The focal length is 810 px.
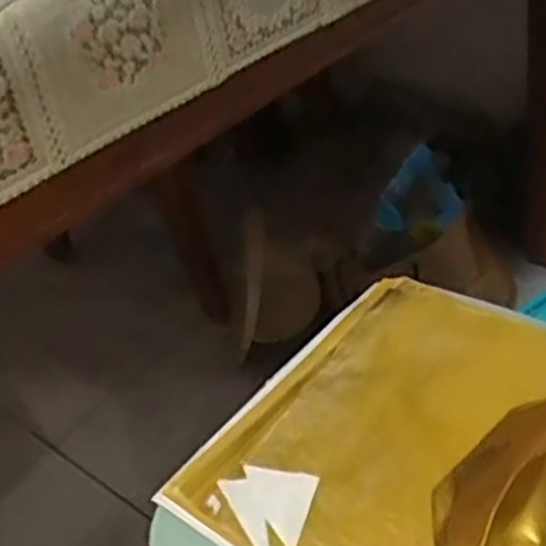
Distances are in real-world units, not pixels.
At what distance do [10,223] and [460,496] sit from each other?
1.257 meters

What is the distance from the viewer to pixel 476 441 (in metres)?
0.487

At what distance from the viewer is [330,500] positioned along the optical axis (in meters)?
0.479

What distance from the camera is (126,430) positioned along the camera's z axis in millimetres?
1252

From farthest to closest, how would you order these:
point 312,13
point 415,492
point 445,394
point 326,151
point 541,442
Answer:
point 326,151 > point 312,13 > point 445,394 > point 415,492 > point 541,442

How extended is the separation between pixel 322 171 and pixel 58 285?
1.802 ft

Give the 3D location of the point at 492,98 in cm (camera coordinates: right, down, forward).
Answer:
(37.1, -29.5, 131.1)

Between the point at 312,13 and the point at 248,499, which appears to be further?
the point at 312,13

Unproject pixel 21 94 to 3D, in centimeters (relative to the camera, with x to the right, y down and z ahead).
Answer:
(-13.7, -9.9, 45.5)

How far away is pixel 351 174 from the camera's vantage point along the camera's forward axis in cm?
158.0

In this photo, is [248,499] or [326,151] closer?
[248,499]

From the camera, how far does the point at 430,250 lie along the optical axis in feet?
3.588

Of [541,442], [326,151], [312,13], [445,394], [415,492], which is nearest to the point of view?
[541,442]

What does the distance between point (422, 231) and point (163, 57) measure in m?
0.702

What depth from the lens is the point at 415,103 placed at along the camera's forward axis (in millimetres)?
1431

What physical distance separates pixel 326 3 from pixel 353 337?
262 millimetres

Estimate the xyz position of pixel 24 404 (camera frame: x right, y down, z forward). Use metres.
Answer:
(-0.463, 0.245, 1.621)

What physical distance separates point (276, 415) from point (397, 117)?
1.039m

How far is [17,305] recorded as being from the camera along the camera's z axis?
5.213 ft

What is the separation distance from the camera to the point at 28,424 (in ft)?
5.302

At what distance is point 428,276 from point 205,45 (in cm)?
64.3

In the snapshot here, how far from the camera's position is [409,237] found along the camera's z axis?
1133 millimetres

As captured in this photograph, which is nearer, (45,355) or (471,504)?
(471,504)
